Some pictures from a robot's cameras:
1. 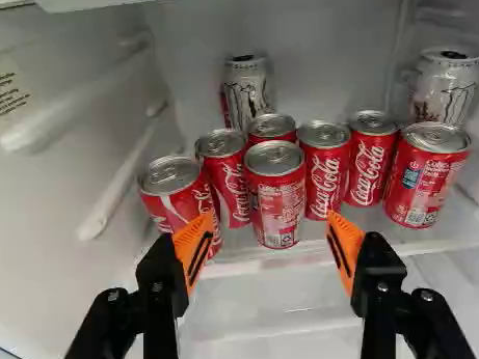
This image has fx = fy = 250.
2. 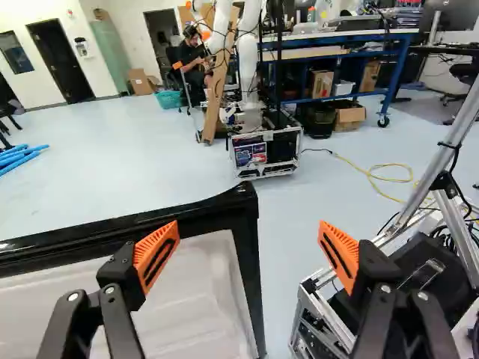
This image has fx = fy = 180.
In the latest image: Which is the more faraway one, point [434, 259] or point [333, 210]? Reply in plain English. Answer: Farther: point [333, 210]
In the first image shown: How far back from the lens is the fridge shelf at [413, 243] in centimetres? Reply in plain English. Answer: Roughly 23.7 cm from the viewpoint.
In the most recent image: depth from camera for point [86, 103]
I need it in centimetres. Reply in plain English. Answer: Roughly 492.4 cm.
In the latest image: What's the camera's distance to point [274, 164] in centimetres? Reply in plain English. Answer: 147.9 cm.
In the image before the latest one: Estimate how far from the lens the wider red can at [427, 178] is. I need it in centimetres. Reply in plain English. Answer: It's about 20.7 cm away.
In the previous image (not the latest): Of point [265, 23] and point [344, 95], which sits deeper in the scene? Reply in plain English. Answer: Point [344, 95] is farther.
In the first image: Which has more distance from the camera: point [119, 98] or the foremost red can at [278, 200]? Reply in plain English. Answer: Point [119, 98], it's more distant.
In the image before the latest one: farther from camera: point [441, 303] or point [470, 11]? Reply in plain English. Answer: Looks like point [470, 11].
